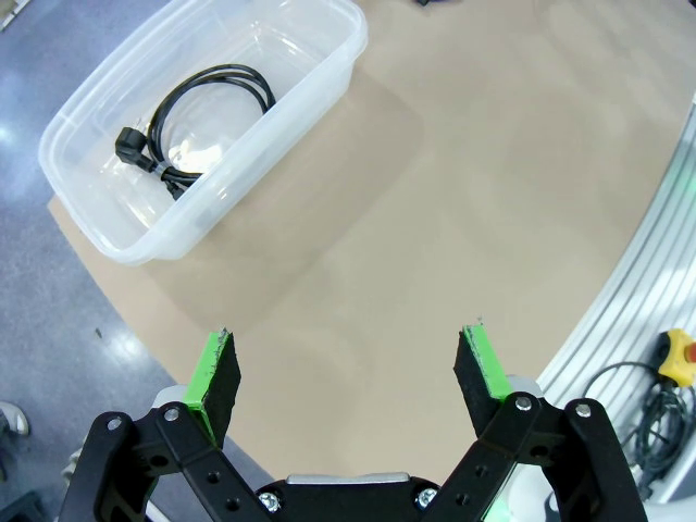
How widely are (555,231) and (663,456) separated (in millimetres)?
503

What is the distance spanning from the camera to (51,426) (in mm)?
1245

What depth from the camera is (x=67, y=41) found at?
4.900 ft

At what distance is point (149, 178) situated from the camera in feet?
1.343

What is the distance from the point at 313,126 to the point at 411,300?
0.732ft

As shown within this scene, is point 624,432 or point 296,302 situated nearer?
point 296,302

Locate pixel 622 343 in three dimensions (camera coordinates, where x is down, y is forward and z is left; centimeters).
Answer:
(12.5, 53.0, -45.3)

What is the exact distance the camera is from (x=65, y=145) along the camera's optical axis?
1.119 feet

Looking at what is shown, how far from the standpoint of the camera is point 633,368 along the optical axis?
52.2 centimetres

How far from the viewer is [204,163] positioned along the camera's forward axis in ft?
1.350

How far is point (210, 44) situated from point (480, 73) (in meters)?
0.342

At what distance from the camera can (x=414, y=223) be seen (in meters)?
0.414

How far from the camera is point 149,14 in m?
1.489

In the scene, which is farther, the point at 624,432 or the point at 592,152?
the point at 624,432

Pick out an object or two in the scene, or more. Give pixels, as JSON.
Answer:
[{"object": "bin", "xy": [121, 234]}]

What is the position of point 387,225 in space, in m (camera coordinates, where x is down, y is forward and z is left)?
(-0.044, 0.414, -0.043)

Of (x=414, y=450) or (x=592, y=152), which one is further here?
(x=592, y=152)

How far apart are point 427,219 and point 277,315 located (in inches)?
7.43
